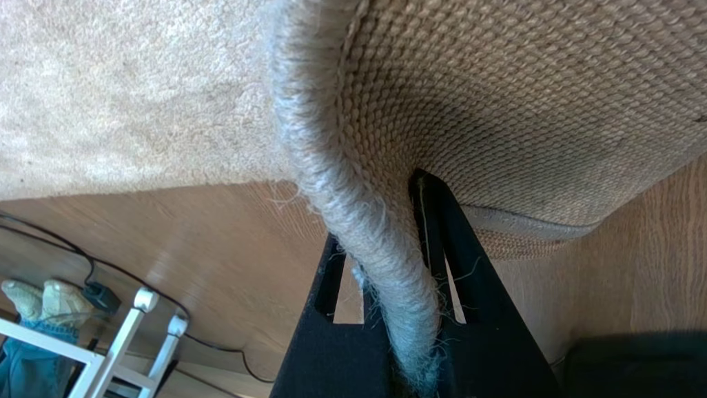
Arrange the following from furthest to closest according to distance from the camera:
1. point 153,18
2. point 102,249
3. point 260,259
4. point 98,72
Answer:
point 102,249 > point 260,259 > point 98,72 > point 153,18

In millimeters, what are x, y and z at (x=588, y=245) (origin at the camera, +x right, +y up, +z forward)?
(216, -43, 408)

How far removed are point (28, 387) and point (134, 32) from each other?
1220 millimetres

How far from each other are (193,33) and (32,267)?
1064 mm

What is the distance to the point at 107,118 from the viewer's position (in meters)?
0.427

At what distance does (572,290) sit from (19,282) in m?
1.423

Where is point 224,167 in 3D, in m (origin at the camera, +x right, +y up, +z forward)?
(-0.126, 0.030, 0.443)

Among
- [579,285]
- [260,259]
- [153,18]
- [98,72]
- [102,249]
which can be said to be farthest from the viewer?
[102,249]

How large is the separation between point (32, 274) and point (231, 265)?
2.560ft

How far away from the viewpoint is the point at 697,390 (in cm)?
46.0

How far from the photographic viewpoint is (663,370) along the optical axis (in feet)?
1.604

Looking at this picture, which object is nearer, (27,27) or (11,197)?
(27,27)

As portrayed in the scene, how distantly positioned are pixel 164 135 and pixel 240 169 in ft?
0.251

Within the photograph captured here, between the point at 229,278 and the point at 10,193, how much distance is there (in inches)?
13.57

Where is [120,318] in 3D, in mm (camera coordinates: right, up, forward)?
(-630, -324, 1204)

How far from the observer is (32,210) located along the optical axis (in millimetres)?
737

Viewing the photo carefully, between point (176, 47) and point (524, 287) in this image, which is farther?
point (524, 287)

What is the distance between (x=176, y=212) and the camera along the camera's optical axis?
58.8 centimetres

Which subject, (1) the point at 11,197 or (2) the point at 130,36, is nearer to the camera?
(2) the point at 130,36

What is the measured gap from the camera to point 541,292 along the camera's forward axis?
1.654ft

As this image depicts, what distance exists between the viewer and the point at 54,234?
2.643ft

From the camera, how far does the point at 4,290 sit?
125.5cm

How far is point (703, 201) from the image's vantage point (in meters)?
0.327
